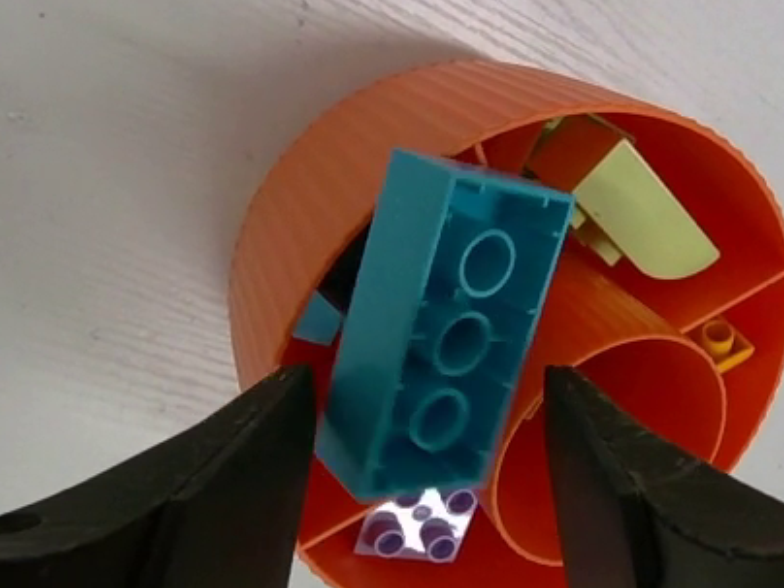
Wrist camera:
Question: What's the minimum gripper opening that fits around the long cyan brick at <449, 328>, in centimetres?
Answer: Best guess: 3.4 cm.

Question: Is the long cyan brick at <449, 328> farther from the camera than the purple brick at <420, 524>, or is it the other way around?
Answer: Looks like the purple brick.

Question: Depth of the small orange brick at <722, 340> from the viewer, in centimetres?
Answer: 22.1 cm from the camera.

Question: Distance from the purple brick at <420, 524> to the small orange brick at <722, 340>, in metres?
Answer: Roughly 0.102 m in a straight line.

